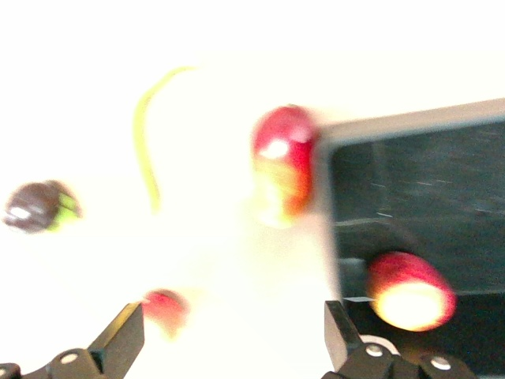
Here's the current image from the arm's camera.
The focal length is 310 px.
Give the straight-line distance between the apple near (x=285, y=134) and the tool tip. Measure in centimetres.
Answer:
Around 15.1 cm.
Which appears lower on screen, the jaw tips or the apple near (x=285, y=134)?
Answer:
The jaw tips.
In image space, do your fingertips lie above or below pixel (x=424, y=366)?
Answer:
Above.
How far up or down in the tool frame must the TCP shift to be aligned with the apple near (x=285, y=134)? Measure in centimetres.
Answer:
Up: 10.3 cm.
